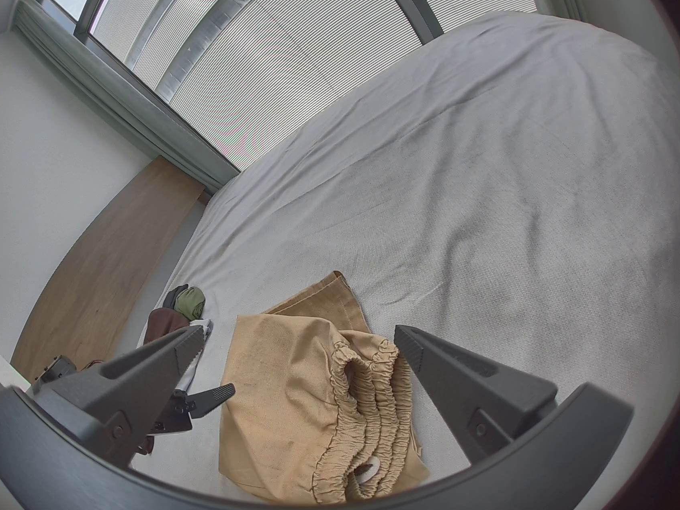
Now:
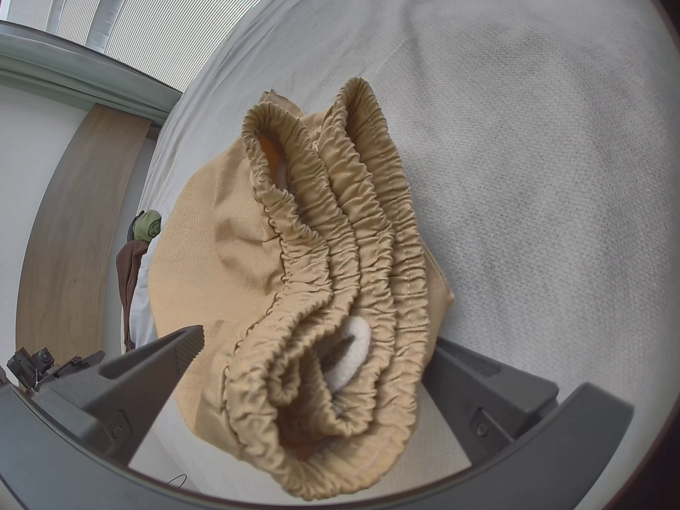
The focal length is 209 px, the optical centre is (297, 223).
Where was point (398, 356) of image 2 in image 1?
[388, 474]
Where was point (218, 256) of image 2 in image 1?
[285, 393]
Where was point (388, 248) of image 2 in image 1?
[394, 432]
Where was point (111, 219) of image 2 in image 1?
[146, 268]
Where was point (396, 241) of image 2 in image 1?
[399, 428]
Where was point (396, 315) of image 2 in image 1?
[392, 458]
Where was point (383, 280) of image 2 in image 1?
[389, 445]
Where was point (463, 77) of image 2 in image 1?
[466, 331]
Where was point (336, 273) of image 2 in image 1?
[368, 435]
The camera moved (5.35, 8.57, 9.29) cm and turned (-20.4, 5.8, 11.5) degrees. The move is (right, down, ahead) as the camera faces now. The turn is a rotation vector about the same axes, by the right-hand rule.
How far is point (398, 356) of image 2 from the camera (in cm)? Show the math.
Match in image 1: (388, 474)
Lens distortion: too large to triangulate
Depth ≈ 6.0 cm
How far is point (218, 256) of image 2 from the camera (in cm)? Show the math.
Match in image 1: (285, 393)
Lens distortion: too large to triangulate
Depth ≈ 14.7 cm
